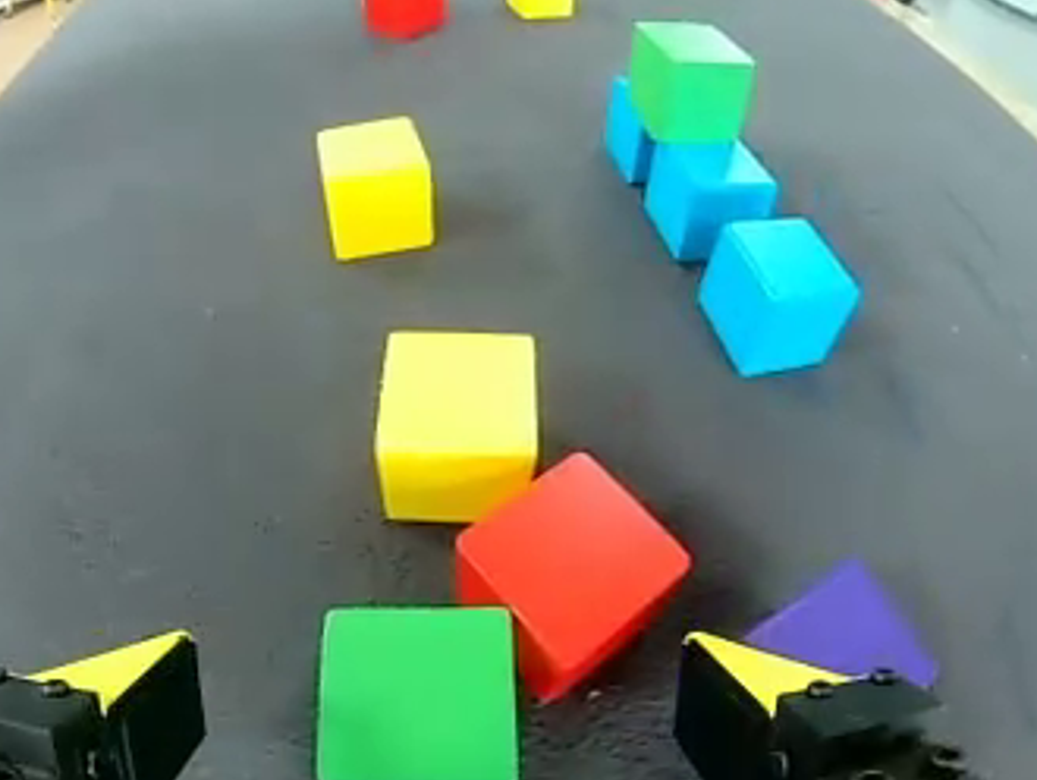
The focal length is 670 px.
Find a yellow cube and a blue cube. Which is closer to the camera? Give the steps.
Yellow cube: pixel (460, 426), depth ≈ 12.2 cm
Blue cube: pixel (780, 294), depth ≈ 14.8 cm
Depths: 12.2 < 14.8
Closer to the camera: yellow cube
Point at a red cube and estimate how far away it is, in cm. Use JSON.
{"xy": [573, 558], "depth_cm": 10.7}
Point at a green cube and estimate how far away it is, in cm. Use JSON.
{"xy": [419, 709], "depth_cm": 9.2}
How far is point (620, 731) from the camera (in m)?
0.12
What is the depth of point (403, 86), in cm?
26.6
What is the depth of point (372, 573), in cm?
13.7
